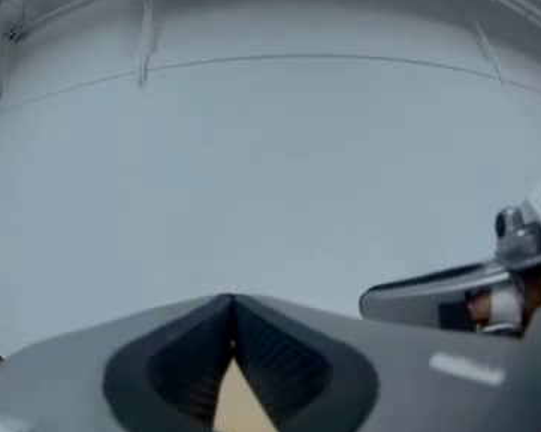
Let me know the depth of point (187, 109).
Around 4.0 ft.
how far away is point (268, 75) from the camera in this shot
About 4.2 ft.
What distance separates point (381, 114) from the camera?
Maybe 4.3 ft.
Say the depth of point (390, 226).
4.1 ft.
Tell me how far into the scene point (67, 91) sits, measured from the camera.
The camera is 3.7 ft from point (67, 91).
